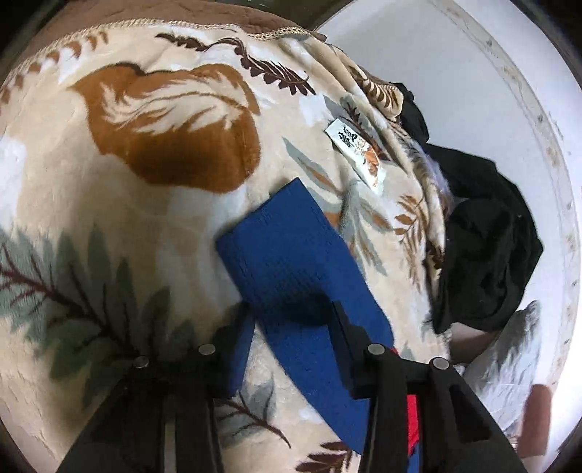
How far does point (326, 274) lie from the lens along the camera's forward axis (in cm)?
13.9

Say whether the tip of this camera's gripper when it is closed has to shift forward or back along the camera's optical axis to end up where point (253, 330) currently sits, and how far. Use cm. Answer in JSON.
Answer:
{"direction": "back", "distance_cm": 2.6}

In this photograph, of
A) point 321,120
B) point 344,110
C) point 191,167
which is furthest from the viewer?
point 344,110

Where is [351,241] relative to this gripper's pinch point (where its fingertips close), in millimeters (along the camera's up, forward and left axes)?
(42, 55, -53)

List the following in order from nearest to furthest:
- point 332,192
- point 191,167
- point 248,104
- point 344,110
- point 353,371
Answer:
1. point 353,371
2. point 191,167
3. point 248,104
4. point 332,192
5. point 344,110

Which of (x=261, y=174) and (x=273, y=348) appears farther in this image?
(x=261, y=174)

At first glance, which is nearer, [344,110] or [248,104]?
[248,104]

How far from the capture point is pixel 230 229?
111 mm

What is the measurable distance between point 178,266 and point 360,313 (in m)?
0.129

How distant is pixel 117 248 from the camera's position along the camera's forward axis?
72 mm

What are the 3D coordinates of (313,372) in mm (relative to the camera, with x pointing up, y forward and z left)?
(-76, 124, -15)

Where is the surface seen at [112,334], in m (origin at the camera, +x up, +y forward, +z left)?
(-0.035, 0.065, 0.073)

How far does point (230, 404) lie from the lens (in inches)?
3.50

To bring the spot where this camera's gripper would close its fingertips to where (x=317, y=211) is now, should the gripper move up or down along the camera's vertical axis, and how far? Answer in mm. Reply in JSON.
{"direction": "up", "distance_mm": 60}

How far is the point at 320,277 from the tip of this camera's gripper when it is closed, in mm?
27

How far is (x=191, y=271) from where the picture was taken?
3.68 inches

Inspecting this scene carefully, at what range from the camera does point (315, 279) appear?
0.437 feet

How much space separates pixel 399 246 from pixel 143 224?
26.9 centimetres

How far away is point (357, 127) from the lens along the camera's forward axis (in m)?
0.274

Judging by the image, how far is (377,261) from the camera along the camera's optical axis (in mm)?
215

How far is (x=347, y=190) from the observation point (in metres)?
0.202

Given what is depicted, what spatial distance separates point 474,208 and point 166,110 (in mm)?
554

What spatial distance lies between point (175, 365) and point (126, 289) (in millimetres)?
37

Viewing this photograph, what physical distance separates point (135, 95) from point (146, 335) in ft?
0.425

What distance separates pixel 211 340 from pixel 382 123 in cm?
38.5

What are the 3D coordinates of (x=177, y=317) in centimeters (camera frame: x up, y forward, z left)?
(-2.9, 8.5, 4.9)

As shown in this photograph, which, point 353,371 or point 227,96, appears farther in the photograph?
point 227,96
